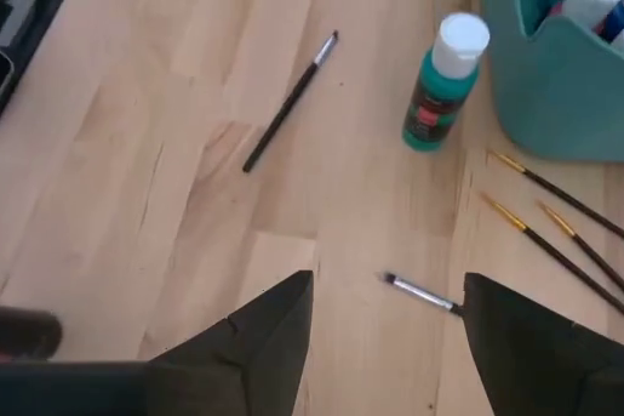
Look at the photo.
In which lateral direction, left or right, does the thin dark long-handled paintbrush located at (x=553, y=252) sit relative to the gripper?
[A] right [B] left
[A] right
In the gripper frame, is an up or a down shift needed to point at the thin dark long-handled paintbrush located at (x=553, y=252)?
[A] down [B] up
[A] down
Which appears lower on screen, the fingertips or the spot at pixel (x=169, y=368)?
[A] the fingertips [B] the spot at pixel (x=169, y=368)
[B] the spot at pixel (x=169, y=368)
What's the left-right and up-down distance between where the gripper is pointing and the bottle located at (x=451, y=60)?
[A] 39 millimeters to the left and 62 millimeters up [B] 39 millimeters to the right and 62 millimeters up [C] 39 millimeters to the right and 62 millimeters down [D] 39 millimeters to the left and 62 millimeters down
[B] 39 millimeters to the right and 62 millimeters up
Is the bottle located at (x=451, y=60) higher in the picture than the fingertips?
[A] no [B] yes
[B] yes
